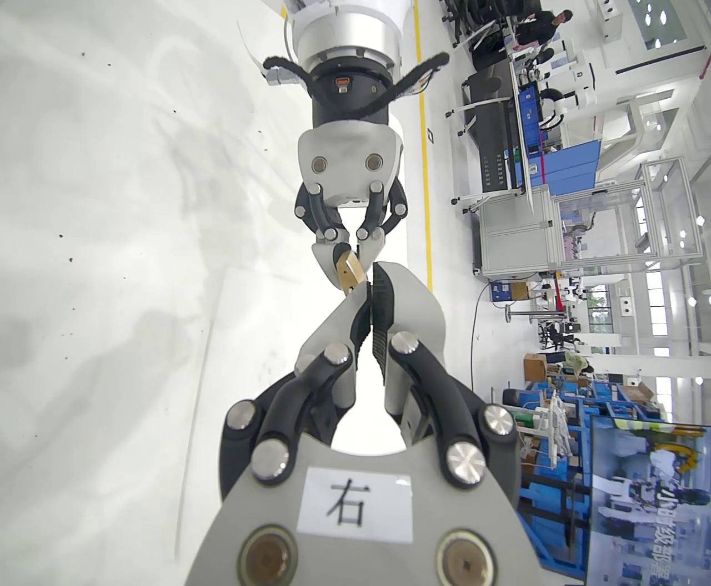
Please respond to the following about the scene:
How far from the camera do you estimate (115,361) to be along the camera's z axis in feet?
0.704

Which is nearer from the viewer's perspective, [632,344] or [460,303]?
[460,303]

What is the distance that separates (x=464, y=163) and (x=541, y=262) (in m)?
1.488

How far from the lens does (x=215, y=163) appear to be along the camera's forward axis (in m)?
0.292

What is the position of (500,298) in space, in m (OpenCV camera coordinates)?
(1.943, 0.282, 3.636)

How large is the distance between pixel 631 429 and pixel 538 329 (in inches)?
215.97

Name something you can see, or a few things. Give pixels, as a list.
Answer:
- brass padlock (350, 273)

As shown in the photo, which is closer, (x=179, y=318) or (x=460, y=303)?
(x=179, y=318)

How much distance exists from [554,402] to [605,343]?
13.471 ft

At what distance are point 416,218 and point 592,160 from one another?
17.832 feet

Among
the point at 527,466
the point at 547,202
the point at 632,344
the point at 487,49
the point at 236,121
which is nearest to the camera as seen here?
the point at 236,121

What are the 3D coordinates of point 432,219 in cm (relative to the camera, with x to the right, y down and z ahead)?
(66.5, -54.7, 244.0)

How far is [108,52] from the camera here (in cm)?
21.5

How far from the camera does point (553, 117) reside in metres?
3.090

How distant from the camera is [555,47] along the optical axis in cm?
310.4

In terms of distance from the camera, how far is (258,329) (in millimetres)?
315

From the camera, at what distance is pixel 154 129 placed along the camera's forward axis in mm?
247

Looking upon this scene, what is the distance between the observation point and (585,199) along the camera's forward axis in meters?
2.662
